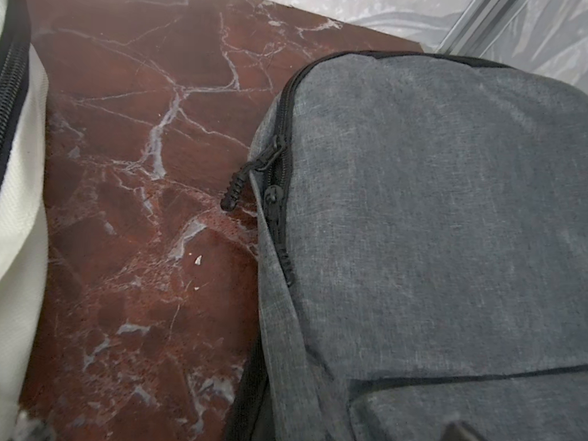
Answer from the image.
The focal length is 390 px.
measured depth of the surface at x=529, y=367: 23.5 cm
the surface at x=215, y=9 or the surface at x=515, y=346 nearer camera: The surface at x=515, y=346
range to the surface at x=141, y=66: 26.5 cm
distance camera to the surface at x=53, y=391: 15.3 cm
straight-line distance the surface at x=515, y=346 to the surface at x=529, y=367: 1.1 cm
